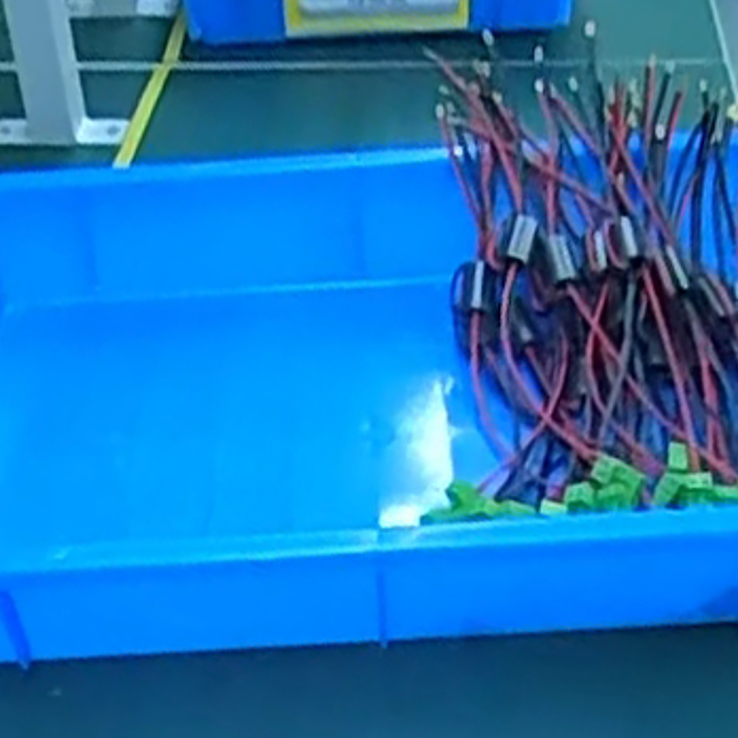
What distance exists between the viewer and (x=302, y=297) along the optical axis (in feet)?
2.53

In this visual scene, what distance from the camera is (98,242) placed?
0.75 m

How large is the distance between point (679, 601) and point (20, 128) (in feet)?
1.73

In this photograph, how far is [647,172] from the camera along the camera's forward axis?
73.9 centimetres

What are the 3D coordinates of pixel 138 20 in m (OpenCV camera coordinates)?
(-0.160, -0.242, 0.986)

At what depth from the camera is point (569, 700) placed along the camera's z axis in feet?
1.86

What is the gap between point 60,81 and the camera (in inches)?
33.95

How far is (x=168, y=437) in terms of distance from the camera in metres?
0.70

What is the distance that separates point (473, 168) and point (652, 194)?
0.307 feet

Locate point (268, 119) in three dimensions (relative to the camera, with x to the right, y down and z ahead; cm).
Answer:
(-7.2, -17.6, 100.9)

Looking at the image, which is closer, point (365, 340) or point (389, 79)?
point (365, 340)

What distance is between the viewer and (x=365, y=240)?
749 millimetres

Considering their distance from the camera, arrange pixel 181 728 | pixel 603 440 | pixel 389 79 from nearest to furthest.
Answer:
pixel 181 728, pixel 603 440, pixel 389 79

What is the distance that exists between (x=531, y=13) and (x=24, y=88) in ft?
1.12

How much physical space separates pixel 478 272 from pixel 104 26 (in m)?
0.38

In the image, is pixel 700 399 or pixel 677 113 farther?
pixel 677 113

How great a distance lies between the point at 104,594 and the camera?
54.2 cm

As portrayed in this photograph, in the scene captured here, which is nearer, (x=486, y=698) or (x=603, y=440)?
(x=486, y=698)

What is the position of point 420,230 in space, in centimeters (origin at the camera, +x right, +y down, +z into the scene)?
(2.7, -7.2, 74.0)

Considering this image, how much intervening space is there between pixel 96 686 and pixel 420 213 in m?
0.30

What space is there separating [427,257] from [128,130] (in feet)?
0.82

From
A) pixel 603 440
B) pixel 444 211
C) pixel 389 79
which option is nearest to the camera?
pixel 603 440

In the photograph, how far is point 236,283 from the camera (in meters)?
0.77
